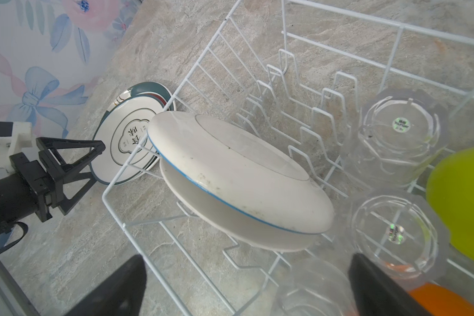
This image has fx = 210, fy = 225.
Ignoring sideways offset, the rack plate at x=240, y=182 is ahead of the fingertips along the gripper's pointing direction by 0.05 m.
